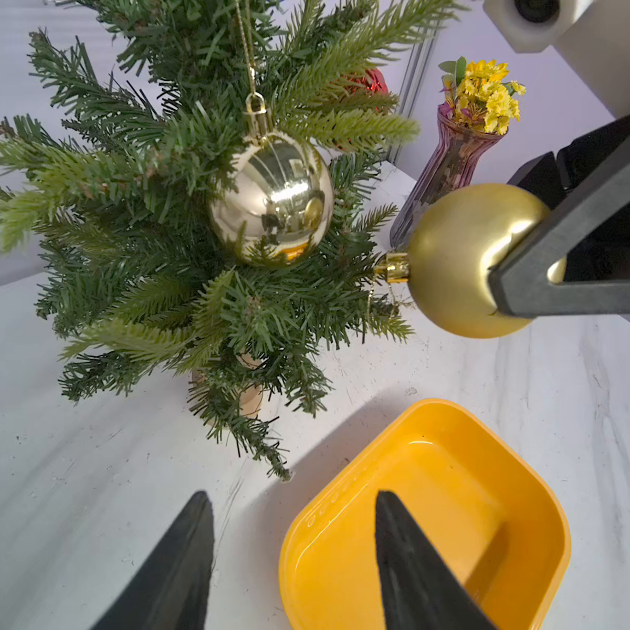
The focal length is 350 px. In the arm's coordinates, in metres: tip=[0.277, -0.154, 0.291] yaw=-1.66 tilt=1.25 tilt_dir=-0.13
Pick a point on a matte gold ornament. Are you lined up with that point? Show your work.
Matte gold ornament: pixel (473, 226)
Going straight down, the gripper lands at: (263, 624)
Gap right in the image ≈ 0.058 m
Gap up in the image ≈ 0.078 m
Image right, in the arm's axes = (cos(yaw), sin(yaw)) = (cos(-1.66), sin(-1.66)) = (-0.089, -0.996)
Image up, in the arm's axes = (-sin(yaw), cos(yaw)) = (0.996, -0.089)
Move = gap right × image right + gap up × image up = 0.058 × (-0.089, -0.996) + 0.078 × (0.996, -0.089) = (0.073, -0.065) m
Target = tip + move = (0.277, -0.154) + (0.073, -0.065) = (0.350, -0.219) m
Length of the move = √(0.073² + (-0.065)²) = 0.098 m
Lined up (within 0.02 m)? 0.098 ≥ 0.02, so no
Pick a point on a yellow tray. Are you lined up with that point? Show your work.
Yellow tray: pixel (487, 513)
Going straight down, the gripper lands at: (263, 624)
Gap right in the image ≈ 0.225 m
Gap up in the image ≈ 0.084 m
Image right, in the arm's axes = (cos(yaw), sin(yaw)) = (cos(-1.66), sin(-1.66)) = (-0.089, -0.996)
Image up, in the arm's axes = (-sin(yaw), cos(yaw)) = (0.996, -0.089)
Move = gap right × image right + gap up × image up = 0.225 × (-0.089, -0.996) + 0.084 × (0.996, -0.089) = (0.064, -0.232) m
Target = tip + move = (0.277, -0.154) + (0.064, -0.232) = (0.341, -0.386) m
Length of the move = √(0.064² + (-0.232)²) = 0.241 m
Lined up (within 0.02 m)? 0.241 ≥ 0.02, so no
